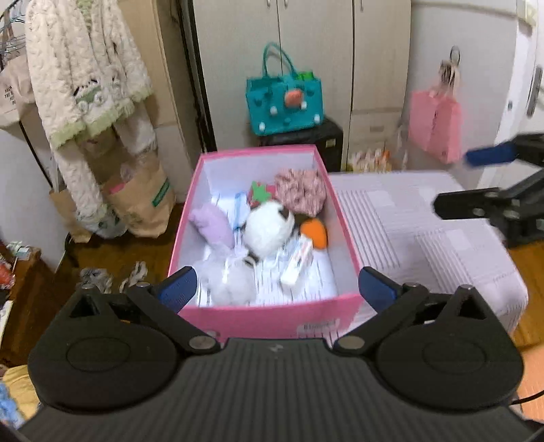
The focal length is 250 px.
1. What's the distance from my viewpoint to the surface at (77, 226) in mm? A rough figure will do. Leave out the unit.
1042
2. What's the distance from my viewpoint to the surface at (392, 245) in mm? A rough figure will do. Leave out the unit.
401
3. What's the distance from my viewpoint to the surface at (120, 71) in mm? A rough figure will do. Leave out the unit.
774
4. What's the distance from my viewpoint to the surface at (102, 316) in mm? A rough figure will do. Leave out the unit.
62
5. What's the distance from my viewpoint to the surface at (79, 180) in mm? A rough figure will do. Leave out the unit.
686
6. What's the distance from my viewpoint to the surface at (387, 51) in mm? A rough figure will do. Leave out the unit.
997
